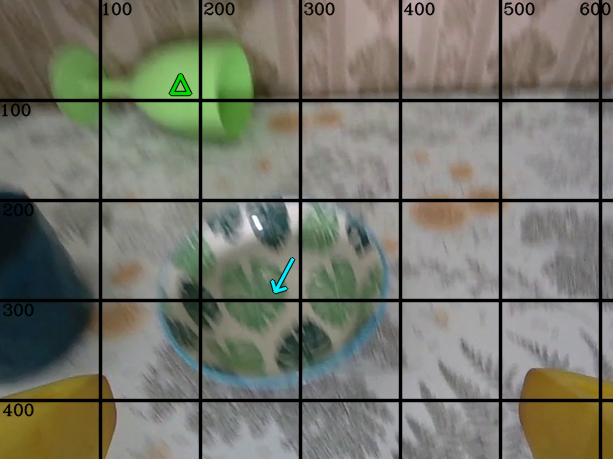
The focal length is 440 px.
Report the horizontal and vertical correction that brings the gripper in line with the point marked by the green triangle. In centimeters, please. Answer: Move 11 cm left and 2 cm up to align with the point marked by the green triangle.
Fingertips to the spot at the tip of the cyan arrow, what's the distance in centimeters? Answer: roughly 19 cm
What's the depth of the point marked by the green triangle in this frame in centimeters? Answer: Roughly 38 cm from the viewpoint.
